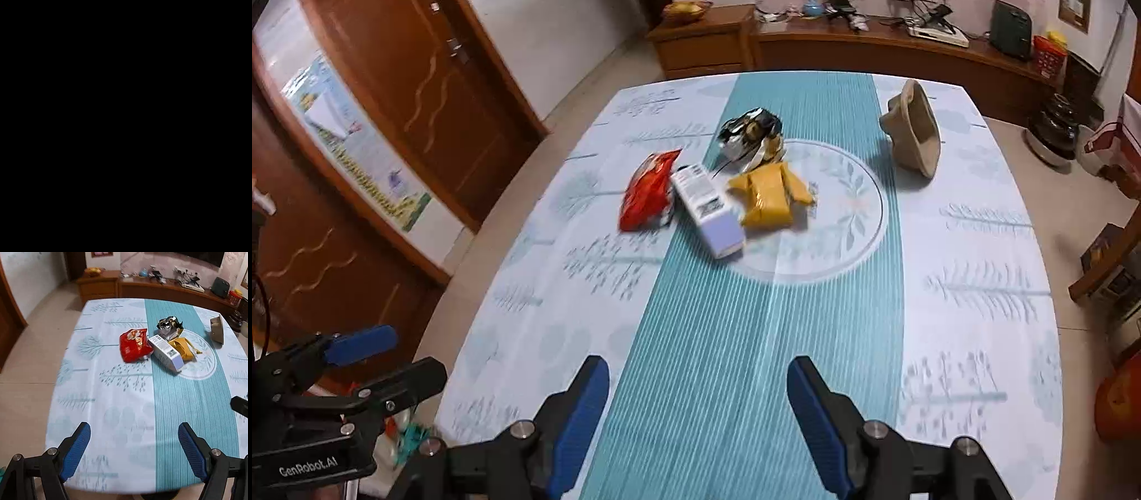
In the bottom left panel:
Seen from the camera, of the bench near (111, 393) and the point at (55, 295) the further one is the point at (55, 295).
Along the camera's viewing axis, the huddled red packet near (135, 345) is 33.5 centimeters out.
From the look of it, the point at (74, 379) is 32.2 centimeters from the camera.
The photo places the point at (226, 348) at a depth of 38.1 centimeters.
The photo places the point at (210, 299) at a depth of 135.0 centimeters.
